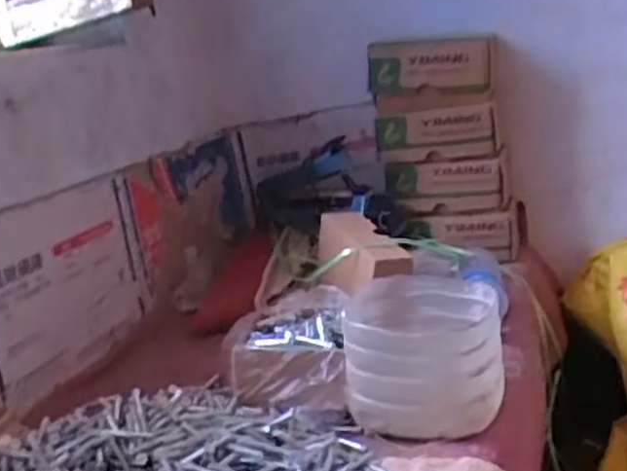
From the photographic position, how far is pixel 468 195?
1.145 meters

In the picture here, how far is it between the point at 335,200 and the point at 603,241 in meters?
0.477

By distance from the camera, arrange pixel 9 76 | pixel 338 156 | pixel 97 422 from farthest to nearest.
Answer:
1. pixel 338 156
2. pixel 9 76
3. pixel 97 422

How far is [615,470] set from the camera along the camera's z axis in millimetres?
1055

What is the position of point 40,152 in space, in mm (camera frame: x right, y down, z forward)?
(-328, -100, 902)

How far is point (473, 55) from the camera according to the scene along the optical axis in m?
1.084

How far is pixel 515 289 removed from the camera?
3.651ft

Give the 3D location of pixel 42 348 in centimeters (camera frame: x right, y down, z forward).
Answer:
(-32.2, 13.5, 89.2)

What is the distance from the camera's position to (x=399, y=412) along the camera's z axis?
71.9 centimetres

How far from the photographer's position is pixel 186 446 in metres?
0.698

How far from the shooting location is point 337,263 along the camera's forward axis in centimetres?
93.6

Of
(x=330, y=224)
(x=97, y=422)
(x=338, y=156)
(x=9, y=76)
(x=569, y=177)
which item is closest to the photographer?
(x=97, y=422)

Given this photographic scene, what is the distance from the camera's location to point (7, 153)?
0.846 m

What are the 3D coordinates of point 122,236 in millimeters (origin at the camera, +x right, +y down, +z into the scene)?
(-267, 2, 1049)

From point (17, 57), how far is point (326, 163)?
17.72 inches

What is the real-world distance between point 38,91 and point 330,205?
481 mm

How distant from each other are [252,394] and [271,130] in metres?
0.632

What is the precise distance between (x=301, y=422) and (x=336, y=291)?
0.201 meters

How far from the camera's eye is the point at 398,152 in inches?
44.61

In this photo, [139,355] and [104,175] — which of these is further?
[104,175]

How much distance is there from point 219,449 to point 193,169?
2.043 ft
